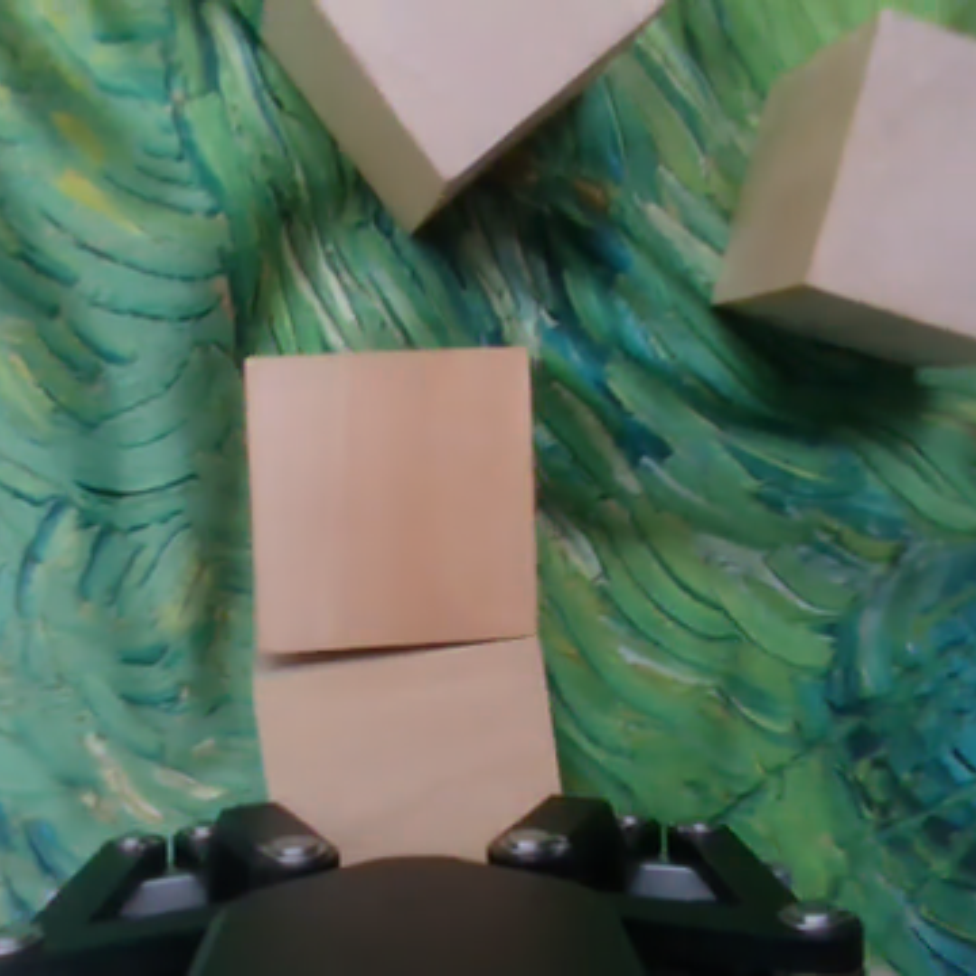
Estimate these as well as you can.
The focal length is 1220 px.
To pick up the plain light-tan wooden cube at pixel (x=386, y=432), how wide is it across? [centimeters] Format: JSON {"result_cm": 5.6}
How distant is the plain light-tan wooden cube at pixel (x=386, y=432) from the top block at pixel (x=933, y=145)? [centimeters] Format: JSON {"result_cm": 12.8}
